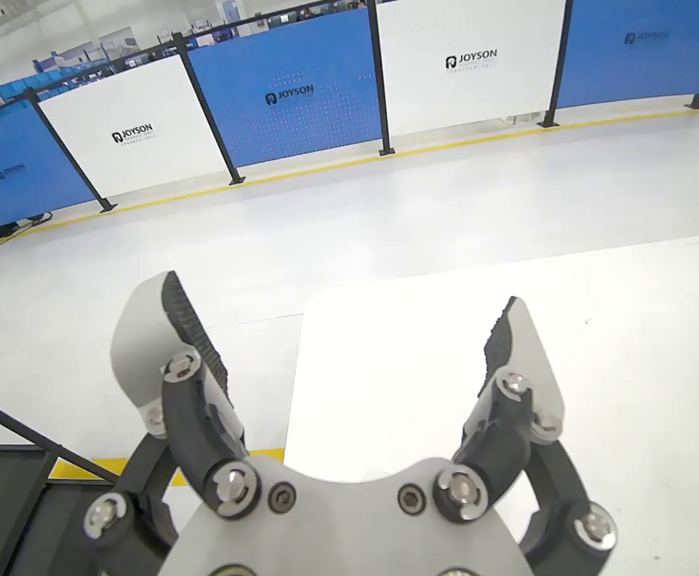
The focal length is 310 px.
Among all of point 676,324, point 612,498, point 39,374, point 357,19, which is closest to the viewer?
point 612,498

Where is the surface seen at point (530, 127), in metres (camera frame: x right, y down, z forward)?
(1.434, -1.277, 2.367)

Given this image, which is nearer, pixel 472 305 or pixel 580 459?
pixel 580 459

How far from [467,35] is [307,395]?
2463 millimetres

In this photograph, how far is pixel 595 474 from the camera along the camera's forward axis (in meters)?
0.279

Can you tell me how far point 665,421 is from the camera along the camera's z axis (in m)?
0.302

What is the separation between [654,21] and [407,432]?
3.222m

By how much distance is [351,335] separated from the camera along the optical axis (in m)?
0.441

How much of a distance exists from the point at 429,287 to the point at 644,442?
0.312m

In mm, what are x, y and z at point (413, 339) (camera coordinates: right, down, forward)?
(89, 71, 425)

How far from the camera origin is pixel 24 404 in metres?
1.218

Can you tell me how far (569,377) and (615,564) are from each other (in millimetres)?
183

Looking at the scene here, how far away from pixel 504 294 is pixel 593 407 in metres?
0.188

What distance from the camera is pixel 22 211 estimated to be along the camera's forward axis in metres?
2.633

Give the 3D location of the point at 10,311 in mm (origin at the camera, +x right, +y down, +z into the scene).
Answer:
(-2010, 140, 1651)

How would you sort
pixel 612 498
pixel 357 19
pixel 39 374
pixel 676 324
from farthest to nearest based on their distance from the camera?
1. pixel 357 19
2. pixel 39 374
3. pixel 676 324
4. pixel 612 498

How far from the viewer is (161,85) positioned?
6.726 feet

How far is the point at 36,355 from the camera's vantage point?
1.397 m

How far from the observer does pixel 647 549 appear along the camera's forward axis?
9.00 inches

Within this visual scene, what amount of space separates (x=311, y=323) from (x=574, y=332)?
364mm

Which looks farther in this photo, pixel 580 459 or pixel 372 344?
pixel 372 344

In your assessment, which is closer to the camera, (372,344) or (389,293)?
(372,344)

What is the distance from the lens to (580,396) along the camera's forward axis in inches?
13.30
